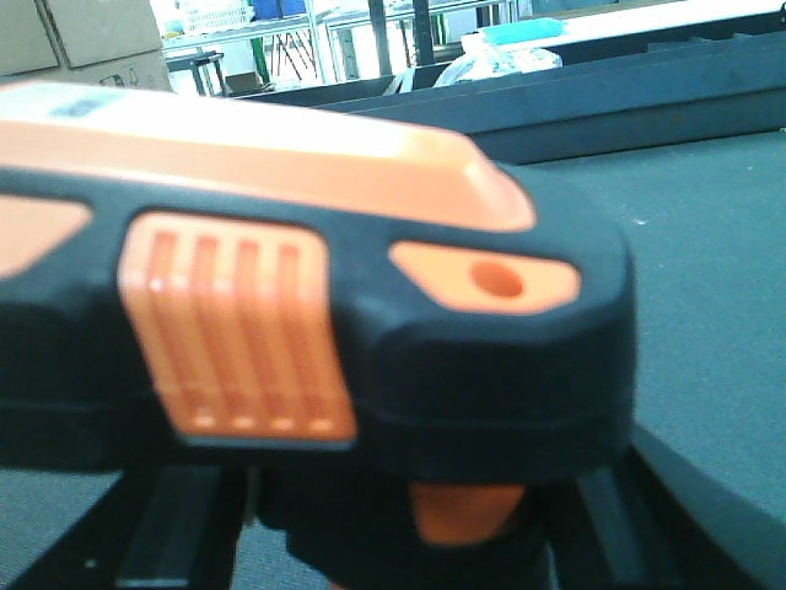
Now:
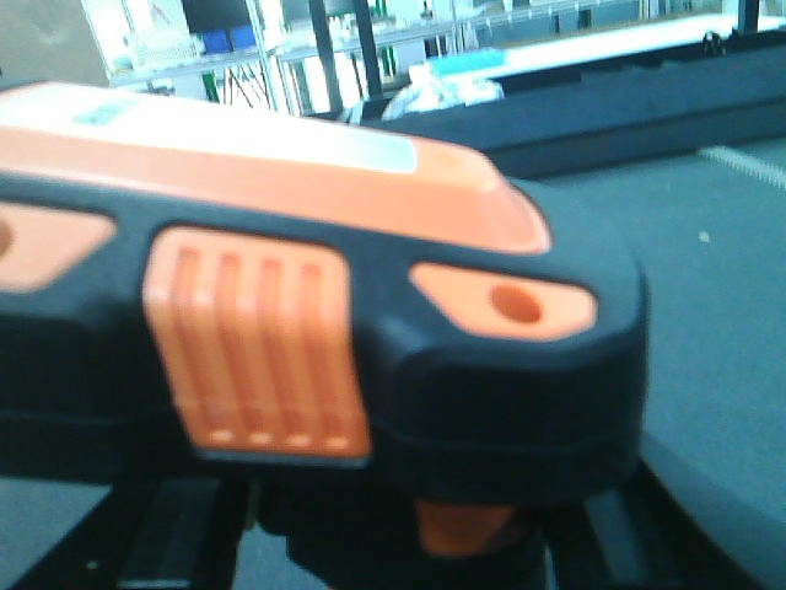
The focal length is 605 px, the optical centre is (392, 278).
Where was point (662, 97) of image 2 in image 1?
[746, 69]
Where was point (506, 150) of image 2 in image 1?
[570, 123]
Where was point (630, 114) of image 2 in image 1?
[710, 87]
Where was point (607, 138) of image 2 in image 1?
[682, 111]
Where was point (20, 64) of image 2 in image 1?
[75, 22]
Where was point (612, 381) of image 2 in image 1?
on the gripper
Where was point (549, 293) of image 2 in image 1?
moved
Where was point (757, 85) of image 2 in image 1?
out of view
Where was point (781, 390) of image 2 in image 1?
out of view
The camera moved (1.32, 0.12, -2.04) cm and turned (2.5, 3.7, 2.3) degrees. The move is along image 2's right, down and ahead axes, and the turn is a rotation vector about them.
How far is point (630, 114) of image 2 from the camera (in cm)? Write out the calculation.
Same point in image 1: (710, 87)
Lens distortion: small
Corrected for the turn = (710, 87) rotated by (-2.5, -3.7, -2.3) degrees = (651, 110)
Parallax in x = 651 - 630 = 21 px
Pixels from centre = 651 - 392 = 259 px
Depth = (focal length · move right - pixels from centre · move ahead) / parallax = (605 · 1.32 - 259 · (-2.04)) / 21 = (798.6 - (-528.36)) / 21 = 1326.96 / 21 = 63.2 cm
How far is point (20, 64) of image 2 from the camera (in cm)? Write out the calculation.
Same point in image 1: (75, 22)
Lens distortion: small
Corrected for the turn = (75, 22) rotated by (-2.5, -3.7, -2.3) degrees = (20, 58)
Parallax in y = 58 - 64 = -6 px, too small to triangulate
Depth by eye ≈ 70.6 cm
